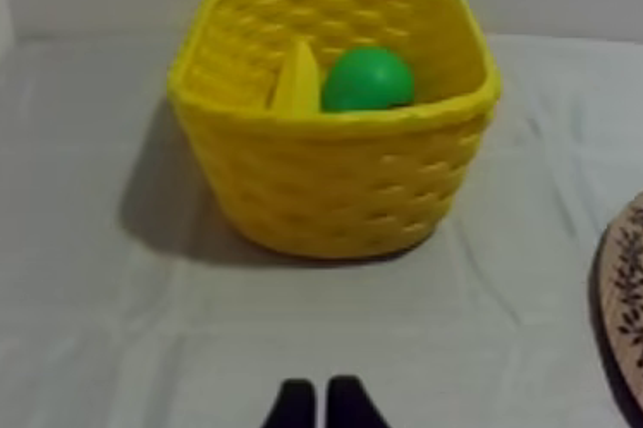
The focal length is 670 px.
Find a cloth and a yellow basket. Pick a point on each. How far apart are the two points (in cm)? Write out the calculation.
Cloth: pixel (71, 329), depth: about 36.6 cm
Yellow basket: pixel (330, 183), depth: about 35.2 cm
Difference across the image: about 17.0 cm
Depth difference = 36.6 - 35.2 = 1.4 cm
Distance = sqrt(difference across the image^2 + depth difference^2) = sqrt(17.0^2 + 1.4^2) = 17.1 cm
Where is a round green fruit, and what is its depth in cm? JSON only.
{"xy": [367, 78], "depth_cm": 45.7}
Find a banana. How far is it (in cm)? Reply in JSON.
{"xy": [294, 78], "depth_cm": 49.0}
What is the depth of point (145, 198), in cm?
45.4
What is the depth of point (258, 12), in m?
0.50
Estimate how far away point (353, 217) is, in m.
0.37
